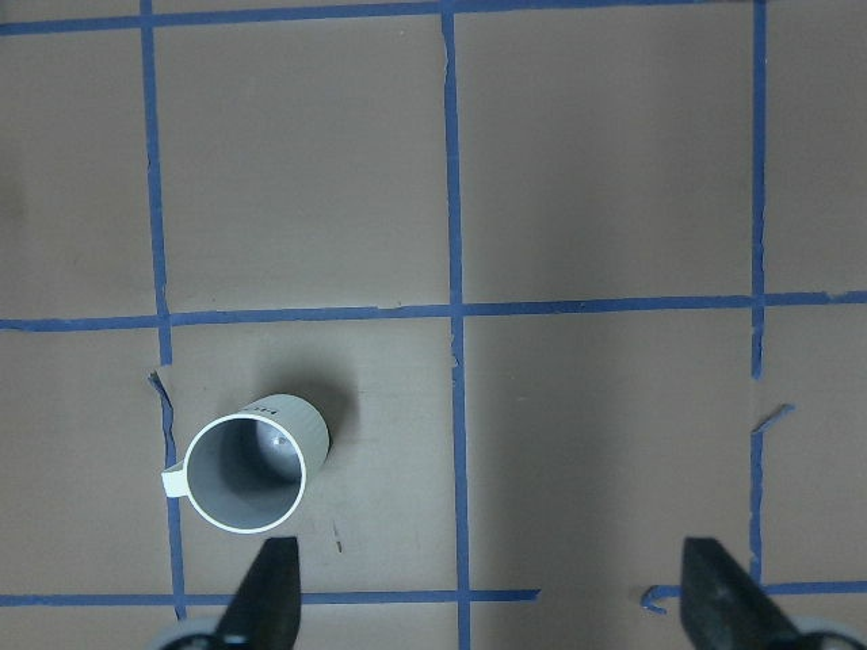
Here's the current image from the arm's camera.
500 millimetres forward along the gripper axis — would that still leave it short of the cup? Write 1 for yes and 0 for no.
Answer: 0
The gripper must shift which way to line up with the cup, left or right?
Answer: left
